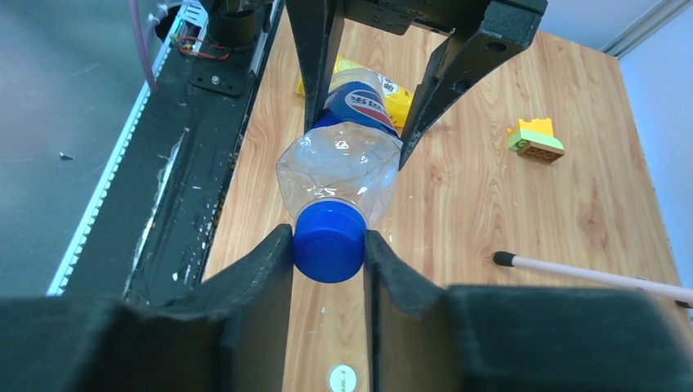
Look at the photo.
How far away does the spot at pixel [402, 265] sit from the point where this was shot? I'd say 0.101m.
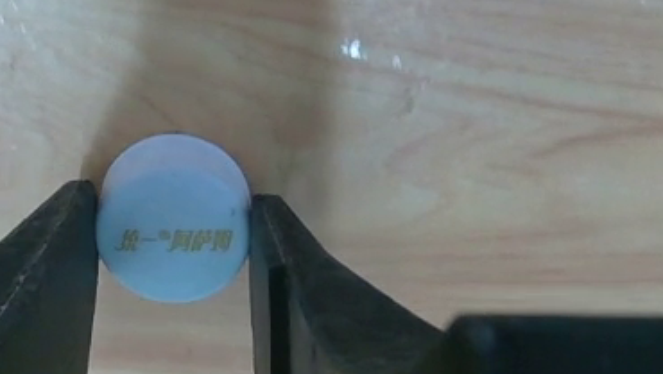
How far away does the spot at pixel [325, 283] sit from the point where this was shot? I'd say 0.097m.
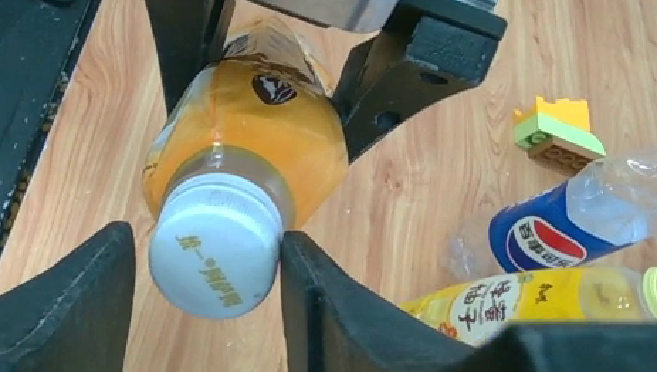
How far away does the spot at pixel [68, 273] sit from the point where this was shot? I'd say 0.106m.
